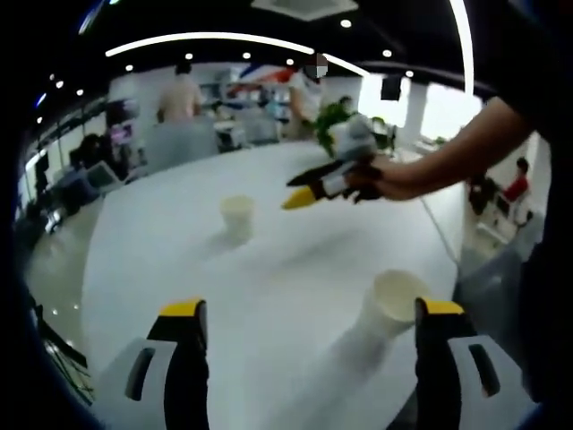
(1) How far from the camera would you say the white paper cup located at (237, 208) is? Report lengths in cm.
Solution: 36.0 centimeters.
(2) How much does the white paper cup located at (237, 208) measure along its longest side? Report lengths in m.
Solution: 0.101 meters.
